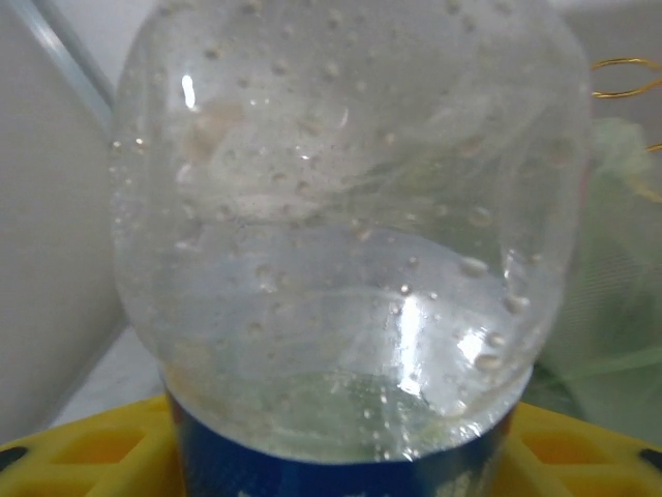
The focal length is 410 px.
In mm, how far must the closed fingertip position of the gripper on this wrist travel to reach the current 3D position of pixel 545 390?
426

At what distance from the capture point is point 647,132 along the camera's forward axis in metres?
0.401

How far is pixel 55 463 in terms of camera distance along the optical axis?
0.061 metres

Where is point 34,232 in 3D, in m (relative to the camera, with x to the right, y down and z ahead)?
(-0.465, -0.031, 0.632)

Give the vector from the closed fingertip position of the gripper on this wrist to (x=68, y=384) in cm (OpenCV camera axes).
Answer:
(-45.4, 19.3, 60.5)

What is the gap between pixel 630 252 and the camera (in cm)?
25.0

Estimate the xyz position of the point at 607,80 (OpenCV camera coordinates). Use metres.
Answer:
(0.261, -0.161, 0.379)

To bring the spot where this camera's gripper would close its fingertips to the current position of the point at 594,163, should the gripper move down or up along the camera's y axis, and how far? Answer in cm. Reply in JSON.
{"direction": "up", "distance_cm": 9.1}

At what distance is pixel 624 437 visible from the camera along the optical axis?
67mm

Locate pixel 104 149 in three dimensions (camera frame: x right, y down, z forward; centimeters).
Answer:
(-40.4, -18.3, 72.2)

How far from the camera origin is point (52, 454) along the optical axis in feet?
0.206

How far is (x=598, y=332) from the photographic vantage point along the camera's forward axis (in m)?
0.322

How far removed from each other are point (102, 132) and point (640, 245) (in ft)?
2.573

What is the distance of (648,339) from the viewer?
0.861 ft

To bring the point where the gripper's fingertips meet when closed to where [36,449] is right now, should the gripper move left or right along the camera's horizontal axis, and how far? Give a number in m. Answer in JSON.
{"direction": "left", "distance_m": 0.047}

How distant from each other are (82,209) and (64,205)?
0.099 feet

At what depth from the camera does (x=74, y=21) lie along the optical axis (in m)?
0.599

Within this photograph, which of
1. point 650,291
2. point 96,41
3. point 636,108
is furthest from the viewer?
point 96,41

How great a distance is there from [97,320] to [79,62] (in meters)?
0.438

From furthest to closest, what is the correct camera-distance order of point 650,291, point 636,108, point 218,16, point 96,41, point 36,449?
point 96,41
point 636,108
point 650,291
point 218,16
point 36,449

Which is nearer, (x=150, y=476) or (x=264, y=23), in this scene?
(x=150, y=476)

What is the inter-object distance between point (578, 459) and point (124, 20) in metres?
0.686

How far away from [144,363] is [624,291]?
0.633 m

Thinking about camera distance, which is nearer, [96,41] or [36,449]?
[36,449]

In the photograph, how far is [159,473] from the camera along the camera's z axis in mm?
66

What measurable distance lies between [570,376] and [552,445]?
15.71 inches

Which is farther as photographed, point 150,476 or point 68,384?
point 68,384
